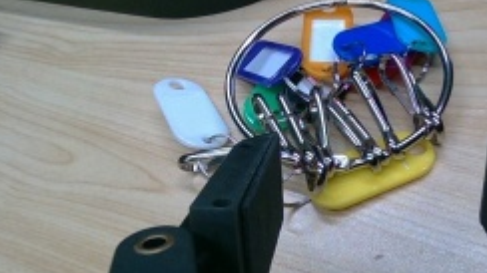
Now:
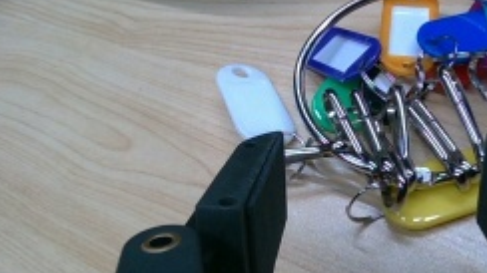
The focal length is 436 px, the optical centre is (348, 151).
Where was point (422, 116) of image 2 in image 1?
[338, 112]
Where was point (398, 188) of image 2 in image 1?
[318, 174]
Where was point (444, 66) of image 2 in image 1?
[354, 68]
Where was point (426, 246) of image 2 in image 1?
[347, 223]
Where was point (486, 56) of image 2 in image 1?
[391, 58]
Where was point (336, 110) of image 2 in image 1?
[263, 112]
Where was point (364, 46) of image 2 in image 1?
[287, 55]
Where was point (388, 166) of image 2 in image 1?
[310, 156]
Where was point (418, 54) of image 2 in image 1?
[334, 60]
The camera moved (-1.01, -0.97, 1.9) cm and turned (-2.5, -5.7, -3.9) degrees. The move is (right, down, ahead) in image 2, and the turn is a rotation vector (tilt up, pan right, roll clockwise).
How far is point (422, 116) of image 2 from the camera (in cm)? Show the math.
Same point in image 1: (338, 112)
Lens distortion: small
Corrected for the turn = (338, 112) rotated by (2.5, 5.7, 3.9) degrees = (385, 93)
Shift in x = 385 - 422 = -37 px
Pixels from centre = 385 - 348 = 37 px
Depth = (focal length * move right - pixels from centre * move ahead) / shift = (436 * (-1.01) - 37 * 1.9) / (-37) = (-440.36 - 70.3) / (-37) = -510.66 / (-37) = 13.8 cm
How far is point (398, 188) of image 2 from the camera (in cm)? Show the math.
Same point in image 1: (318, 174)
Lens distortion: small
Corrected for the turn = (318, 174) rotated by (2.5, 5.7, 3.9) degrees = (361, 154)
Shift in x = 361 - 398 = -37 px
Pixels from centre = 361 - 348 = 13 px
Depth = (focal length * move right - pixels from centre * move ahead) / shift = (436 * (-1.01) - 13 * 1.9) / (-37) = (-440.36 - 24.7) / (-37) = -465.06 / (-37) = 12.6 cm
